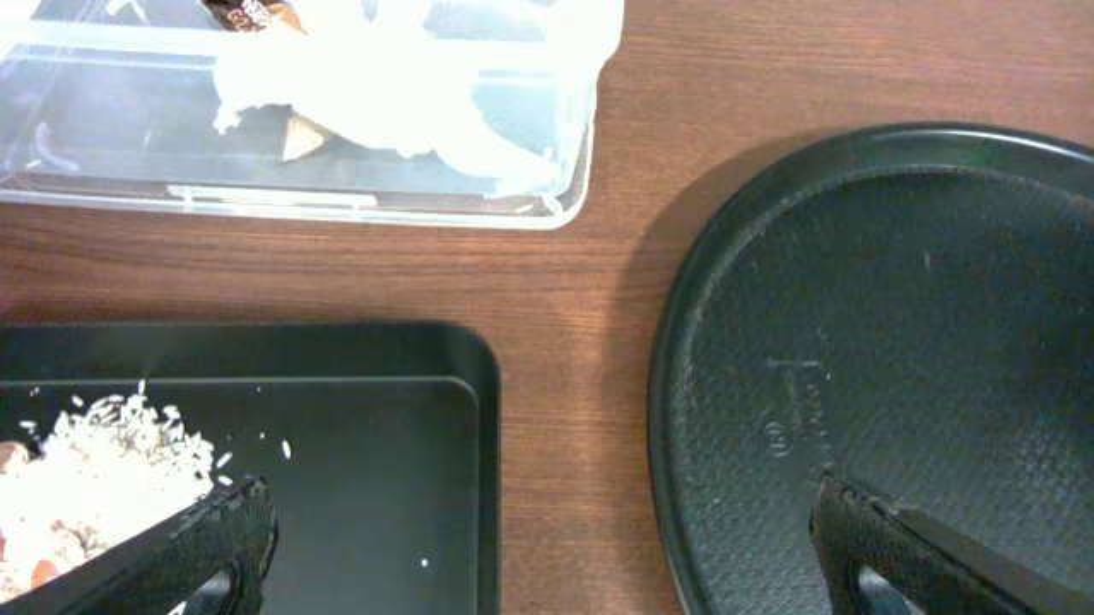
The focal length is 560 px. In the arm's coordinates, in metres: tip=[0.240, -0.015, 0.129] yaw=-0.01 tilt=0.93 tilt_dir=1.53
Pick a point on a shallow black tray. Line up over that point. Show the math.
Shallow black tray: pixel (373, 393)
Spot straight below the gripper: (530, 552)
Offset right in the image ~ -0.070 m
Offset up in the image ~ 0.063 m
Image right, in the arm's axes = (cos(yaw), sin(yaw)) = (cos(-0.01), sin(-0.01)) = (1.000, -0.010)
Image up, in the arm's axes = (-sin(yaw), cos(yaw)) = (0.010, 1.000)
Move = offset right * image right + offset up * image up = -0.070 * (1.000, -0.010) + 0.063 * (0.010, 1.000) = (-0.069, 0.064) m
New position = tip + move = (0.240, -0.015) + (-0.069, 0.064) = (0.171, 0.049) m
Distance to move = sqrt((-0.069)**2 + 0.064**2) = 0.094 m
Lined up to begin with (within 0.02 m)? 0.094 >= 0.02, so no
